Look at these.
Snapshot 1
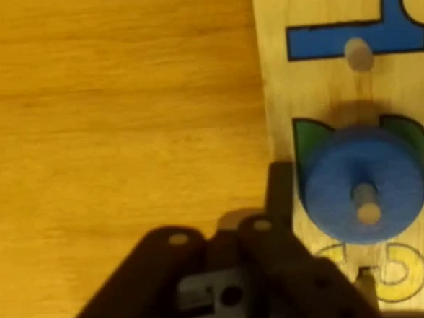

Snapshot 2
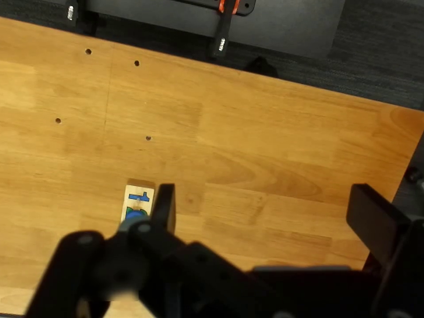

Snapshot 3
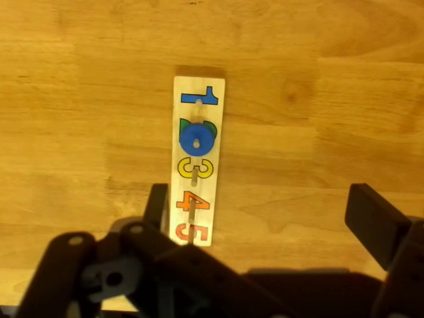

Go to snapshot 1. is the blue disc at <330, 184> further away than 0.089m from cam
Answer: yes
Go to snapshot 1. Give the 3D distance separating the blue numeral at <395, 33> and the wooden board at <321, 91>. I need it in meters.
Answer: approximately 0.027m
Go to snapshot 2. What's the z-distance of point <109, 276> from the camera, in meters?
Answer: approximately 0.108m
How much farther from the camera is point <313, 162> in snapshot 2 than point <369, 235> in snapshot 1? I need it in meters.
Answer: 0.474m
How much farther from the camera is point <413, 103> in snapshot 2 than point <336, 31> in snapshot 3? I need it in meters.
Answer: 1.144m
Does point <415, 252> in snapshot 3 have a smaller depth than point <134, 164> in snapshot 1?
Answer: yes
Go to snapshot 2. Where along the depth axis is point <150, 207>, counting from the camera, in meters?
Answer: approximately 0.628m
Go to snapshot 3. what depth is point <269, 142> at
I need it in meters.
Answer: approximately 0.384m
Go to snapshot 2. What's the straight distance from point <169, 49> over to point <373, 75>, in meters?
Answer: approximately 0.880m
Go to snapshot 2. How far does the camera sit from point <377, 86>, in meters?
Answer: approximately 1.439m
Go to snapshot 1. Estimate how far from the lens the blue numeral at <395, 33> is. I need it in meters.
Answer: approximately 0.142m
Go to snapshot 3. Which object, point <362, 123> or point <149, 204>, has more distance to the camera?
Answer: point <362, 123>
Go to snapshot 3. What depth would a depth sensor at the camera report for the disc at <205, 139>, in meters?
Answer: approximately 0.359m
